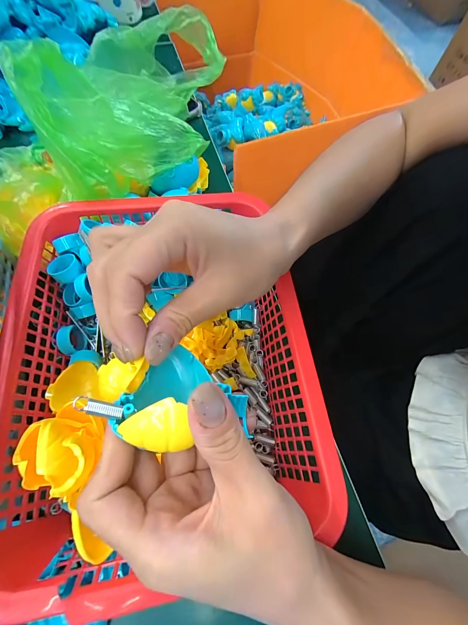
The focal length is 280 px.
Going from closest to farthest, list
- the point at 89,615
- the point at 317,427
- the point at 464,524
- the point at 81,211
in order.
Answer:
the point at 89,615, the point at 317,427, the point at 81,211, the point at 464,524

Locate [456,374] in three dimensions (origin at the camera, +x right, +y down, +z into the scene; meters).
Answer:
(0.238, 0.067, 0.298)

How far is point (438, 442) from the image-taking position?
0.295 m

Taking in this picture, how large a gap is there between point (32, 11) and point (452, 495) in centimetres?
82.8

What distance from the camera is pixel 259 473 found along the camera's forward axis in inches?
4.55

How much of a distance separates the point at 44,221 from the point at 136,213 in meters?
0.077

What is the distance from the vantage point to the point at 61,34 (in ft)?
1.404

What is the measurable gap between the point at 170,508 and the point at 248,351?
15.2 cm

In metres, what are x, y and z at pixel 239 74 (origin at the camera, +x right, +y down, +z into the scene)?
(0.019, -0.800, 0.945)

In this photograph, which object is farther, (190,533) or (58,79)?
(58,79)

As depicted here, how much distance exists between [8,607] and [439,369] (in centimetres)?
38.6

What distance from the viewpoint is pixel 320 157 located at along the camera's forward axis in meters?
0.239

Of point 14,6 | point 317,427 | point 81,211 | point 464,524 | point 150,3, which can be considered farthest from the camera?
point 150,3

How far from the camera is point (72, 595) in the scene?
5.60 inches

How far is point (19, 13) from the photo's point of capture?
1.299ft

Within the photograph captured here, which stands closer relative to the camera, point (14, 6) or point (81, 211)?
point (81, 211)

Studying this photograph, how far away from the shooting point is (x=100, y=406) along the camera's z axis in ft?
0.417

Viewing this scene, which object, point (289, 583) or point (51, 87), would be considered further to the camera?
point (51, 87)

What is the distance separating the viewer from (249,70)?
0.961 meters

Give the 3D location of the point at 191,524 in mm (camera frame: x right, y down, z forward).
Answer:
(-18, 88, 114)

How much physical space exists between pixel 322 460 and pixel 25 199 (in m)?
0.333

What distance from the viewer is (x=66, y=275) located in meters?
0.235
